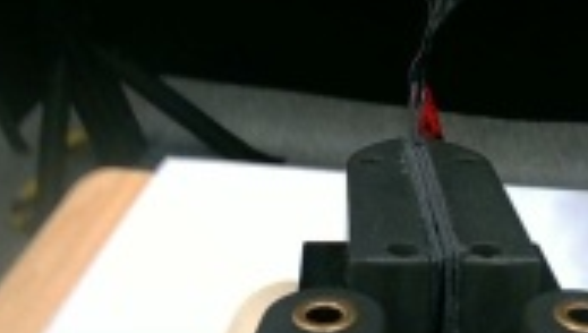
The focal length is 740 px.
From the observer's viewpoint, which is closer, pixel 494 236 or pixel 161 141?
pixel 494 236

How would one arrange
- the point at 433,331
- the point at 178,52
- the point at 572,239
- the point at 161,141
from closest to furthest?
the point at 433,331 < the point at 572,239 < the point at 178,52 < the point at 161,141

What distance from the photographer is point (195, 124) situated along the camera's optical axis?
1.54 meters

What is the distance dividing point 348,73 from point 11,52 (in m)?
0.61

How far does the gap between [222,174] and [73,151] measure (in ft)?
4.09

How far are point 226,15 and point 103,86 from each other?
0.32 meters

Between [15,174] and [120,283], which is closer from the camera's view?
[120,283]

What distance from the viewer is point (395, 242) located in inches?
3.49

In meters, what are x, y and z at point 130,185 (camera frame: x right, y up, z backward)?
(-0.123, -0.015, -0.581)

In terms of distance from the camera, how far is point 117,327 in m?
0.45

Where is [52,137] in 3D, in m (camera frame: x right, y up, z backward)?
(-0.463, 0.052, -1.489)

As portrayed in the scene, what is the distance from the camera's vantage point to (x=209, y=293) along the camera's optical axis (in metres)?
0.45

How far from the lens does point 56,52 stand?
1473 mm

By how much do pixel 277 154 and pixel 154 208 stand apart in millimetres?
1027

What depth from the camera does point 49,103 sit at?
1.49m

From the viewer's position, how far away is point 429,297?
8.5cm

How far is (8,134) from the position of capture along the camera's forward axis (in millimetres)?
1439

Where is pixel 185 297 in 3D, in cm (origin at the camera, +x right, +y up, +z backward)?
(-6.6, -8.1, -45.5)

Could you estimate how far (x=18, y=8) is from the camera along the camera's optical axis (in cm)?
139.1

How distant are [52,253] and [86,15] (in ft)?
3.34

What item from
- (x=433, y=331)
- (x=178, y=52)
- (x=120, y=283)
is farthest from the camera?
(x=178, y=52)

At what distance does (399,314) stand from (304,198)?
0.42m

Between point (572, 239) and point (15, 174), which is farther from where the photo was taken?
point (15, 174)
